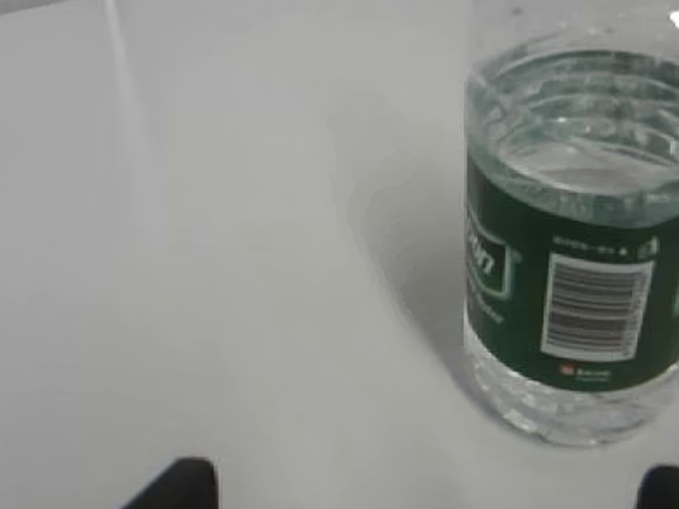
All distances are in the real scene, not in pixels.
As the crow flies, point x=301, y=44 to point x=75, y=383 is 8.0 inches.
Point x=301, y=44 sits 15.5 inches from the camera.
The segment joining point x=21, y=26 and point x=261, y=506 has a length of 12.1 inches.
From the lens, point x=21, y=26 is about 17.0 inches away.
The vector from point x=410, y=49 to point x=648, y=322 has a length of 9.2 inches.
